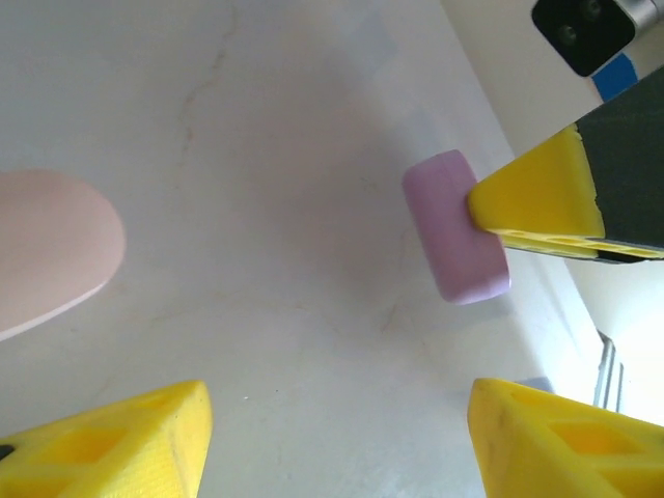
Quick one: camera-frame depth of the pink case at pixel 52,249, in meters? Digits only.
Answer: 0.110
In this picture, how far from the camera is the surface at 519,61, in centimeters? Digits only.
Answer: 64.1
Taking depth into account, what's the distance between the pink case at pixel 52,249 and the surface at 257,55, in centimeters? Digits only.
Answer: 18.6
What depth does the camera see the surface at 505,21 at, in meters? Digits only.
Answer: 0.643
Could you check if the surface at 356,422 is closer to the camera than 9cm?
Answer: No.
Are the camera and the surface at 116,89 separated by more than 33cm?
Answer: No.
